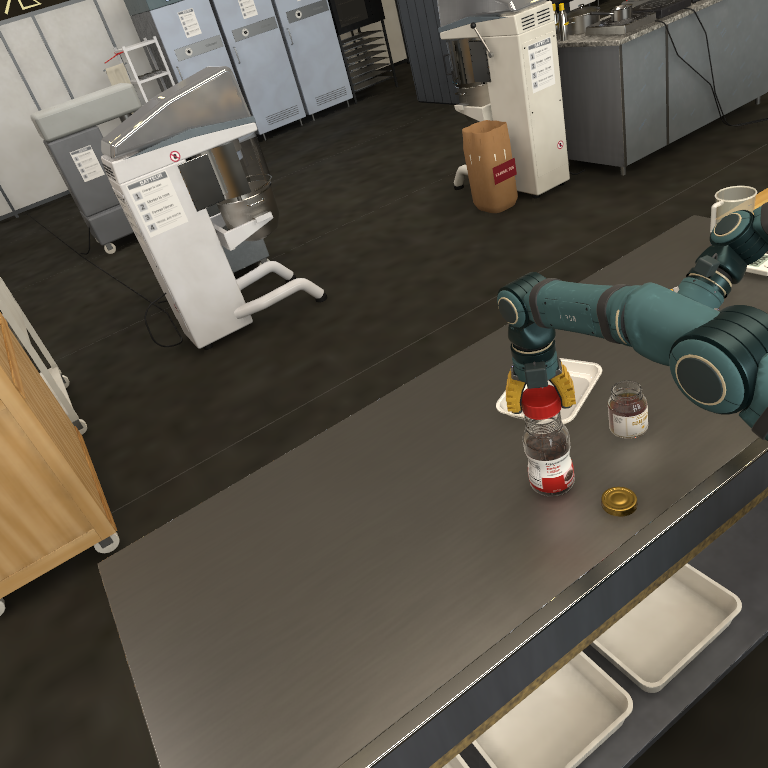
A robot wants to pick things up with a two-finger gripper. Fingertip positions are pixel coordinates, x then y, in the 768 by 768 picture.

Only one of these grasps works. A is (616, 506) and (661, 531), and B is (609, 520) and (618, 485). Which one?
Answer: B

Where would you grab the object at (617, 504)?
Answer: [[595, 503], [643, 503]]

